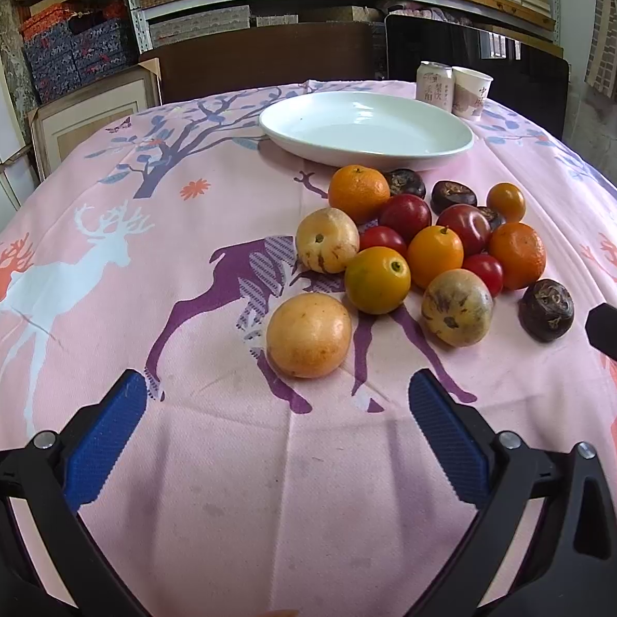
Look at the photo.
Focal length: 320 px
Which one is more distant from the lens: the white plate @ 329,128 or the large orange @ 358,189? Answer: The white plate.
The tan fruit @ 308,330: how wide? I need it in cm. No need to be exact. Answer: Roughly 4 centimetres.
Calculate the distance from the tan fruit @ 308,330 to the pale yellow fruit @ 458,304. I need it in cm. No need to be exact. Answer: ~8 centimetres
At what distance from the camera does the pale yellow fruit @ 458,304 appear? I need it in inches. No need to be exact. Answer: I'd estimate 5 inches.
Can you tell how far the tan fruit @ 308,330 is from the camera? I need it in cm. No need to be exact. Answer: 14 centimetres, roughly.
